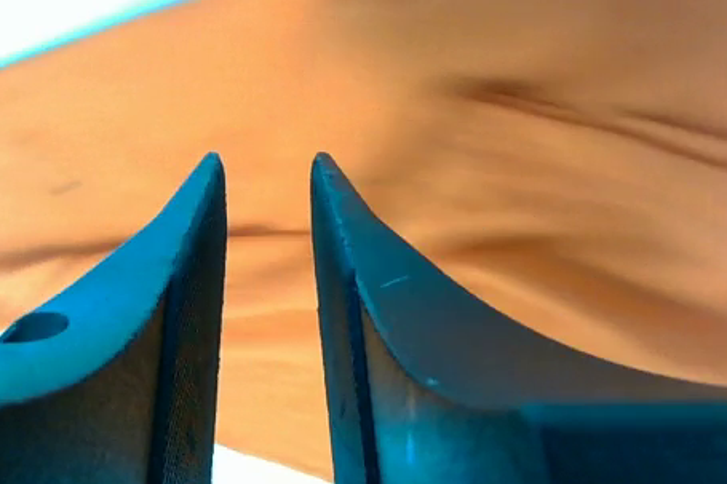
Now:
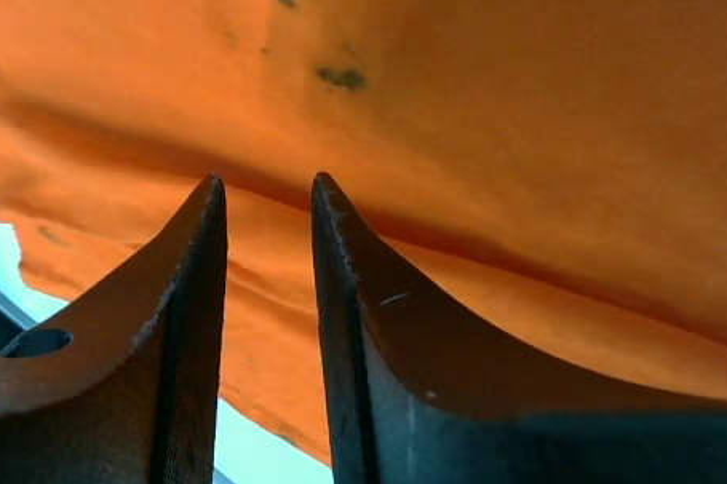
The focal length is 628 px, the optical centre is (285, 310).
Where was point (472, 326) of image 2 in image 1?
on the gripper
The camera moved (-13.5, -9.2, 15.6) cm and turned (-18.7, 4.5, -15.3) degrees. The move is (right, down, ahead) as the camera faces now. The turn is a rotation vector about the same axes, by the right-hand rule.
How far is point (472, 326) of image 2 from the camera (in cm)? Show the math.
Same point in image 1: it moves with the camera, so can't triangulate
Estimated depth ≈ 8.0 cm
